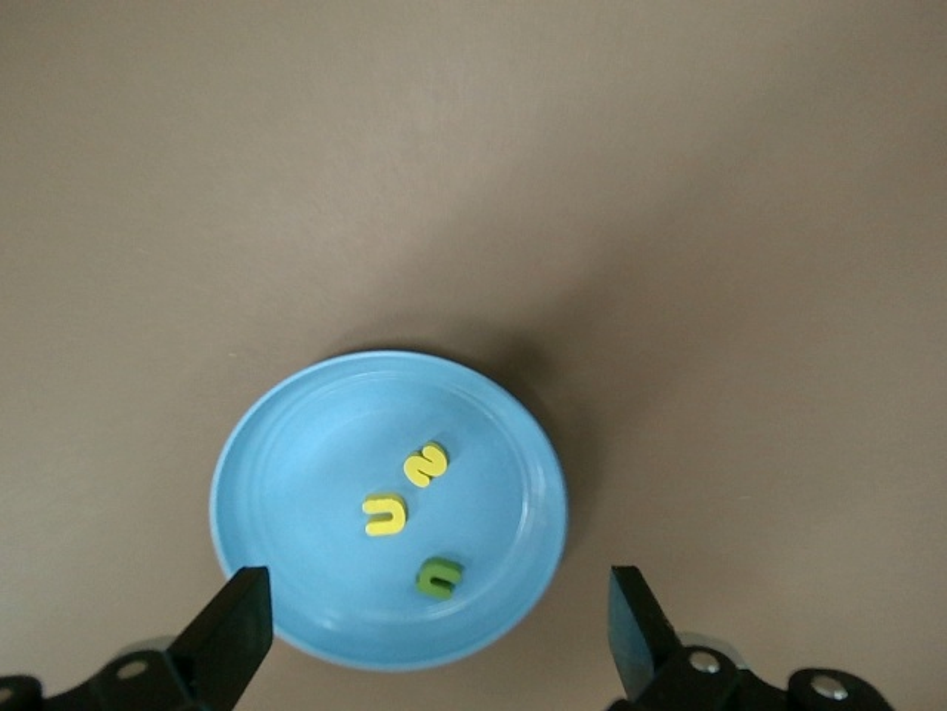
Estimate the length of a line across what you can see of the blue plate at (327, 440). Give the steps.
Actual span ≈ 19.6 cm
Opposite edges: (283, 383), (500, 636)
Span in pixels = √((500 - 283)² + (636 - 383)²) = 333 px
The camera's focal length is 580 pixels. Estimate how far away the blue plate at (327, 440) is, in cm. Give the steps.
Distance from the camera = focal length · actual span / span in pixels = 580 · 19.6 / 333 = 34.1 cm
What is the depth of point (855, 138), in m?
0.303
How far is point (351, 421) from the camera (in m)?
0.321
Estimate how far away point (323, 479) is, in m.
0.329
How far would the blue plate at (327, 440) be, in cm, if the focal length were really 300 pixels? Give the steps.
Distance from the camera = focal length · actual span / span in pixels = 300 · 19.6 / 333 = 17.7 cm
